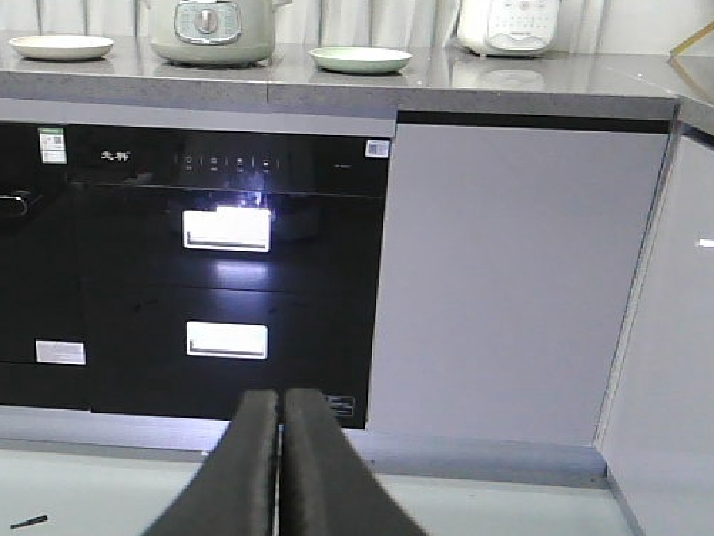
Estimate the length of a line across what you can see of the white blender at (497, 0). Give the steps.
Physical span ~ 20.9 cm
Edges: (462, 0), (559, 0)
Apparent span = 559 - 462 = 97 px
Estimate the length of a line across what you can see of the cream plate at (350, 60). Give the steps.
Physical span ~ 17.2 cm
Edges: (315, 60), (408, 60)
Apparent span = 408 - 315 = 93 px
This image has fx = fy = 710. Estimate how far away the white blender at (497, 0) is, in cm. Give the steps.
Distance = focal length * physical span / apparent span = 710 * 20.9 / 97 = 153.0 cm
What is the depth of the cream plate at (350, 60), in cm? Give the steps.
Distance = focal length * physical span / apparent span = 710 * 17.2 / 93 = 131.3 cm
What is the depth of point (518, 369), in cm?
141.5
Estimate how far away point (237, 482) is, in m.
0.088
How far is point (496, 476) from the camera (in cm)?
152.7
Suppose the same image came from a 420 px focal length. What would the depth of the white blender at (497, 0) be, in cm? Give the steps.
Distance = focal length * physical span / apparent span = 420 * 20.9 / 97 = 90.5 cm
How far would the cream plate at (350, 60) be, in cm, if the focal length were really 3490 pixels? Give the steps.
Distance = focal length * physical span / apparent span = 3490 * 17.2 / 93 = 645.5 cm
